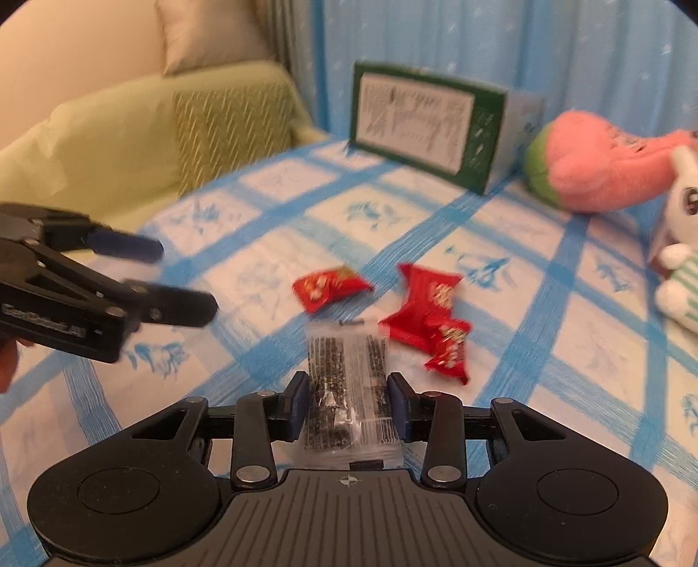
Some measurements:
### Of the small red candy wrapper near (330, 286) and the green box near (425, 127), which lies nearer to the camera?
The small red candy wrapper is nearer.

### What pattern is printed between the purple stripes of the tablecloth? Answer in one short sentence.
The tablecloth's stripes are blue, not purple, with small blue motifs between them.

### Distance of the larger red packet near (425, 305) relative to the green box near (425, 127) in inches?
Roughly 10in.

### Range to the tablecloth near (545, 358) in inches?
I'd say 7in.

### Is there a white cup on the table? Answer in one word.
No

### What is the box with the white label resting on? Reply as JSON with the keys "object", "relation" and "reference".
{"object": "box with white label", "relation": "on", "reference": "table covered with a checked cloth"}

